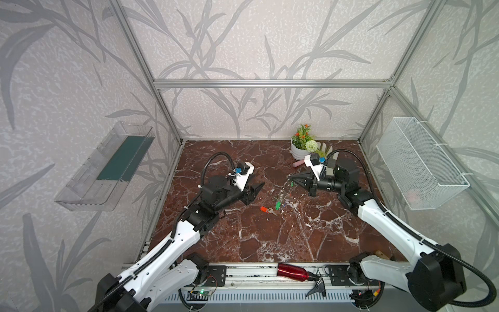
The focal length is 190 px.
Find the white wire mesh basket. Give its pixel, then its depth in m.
(424, 175), 0.654 m
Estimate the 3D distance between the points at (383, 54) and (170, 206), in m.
1.247
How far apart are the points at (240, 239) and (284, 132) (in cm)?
70.2
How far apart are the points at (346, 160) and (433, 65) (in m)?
0.575
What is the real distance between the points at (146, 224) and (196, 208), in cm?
56.0
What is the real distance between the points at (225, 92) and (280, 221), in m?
0.723
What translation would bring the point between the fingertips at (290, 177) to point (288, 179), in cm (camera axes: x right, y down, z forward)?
-0.8, 0.9, 1.0
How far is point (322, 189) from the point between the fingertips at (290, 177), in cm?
12.2
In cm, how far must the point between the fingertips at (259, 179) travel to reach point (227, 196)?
15.3
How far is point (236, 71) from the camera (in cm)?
94.4
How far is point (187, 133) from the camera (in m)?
1.253
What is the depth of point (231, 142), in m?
1.235
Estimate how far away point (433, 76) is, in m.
0.766
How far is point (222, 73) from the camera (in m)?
0.951
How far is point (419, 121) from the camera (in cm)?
79.4
